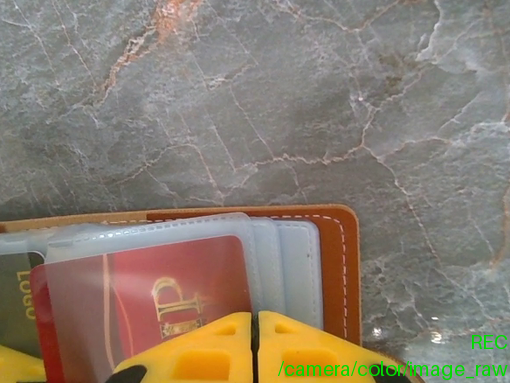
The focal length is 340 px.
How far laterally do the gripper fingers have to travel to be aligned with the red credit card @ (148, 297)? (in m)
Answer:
left 0.029
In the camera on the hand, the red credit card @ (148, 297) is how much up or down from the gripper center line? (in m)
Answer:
up 0.008
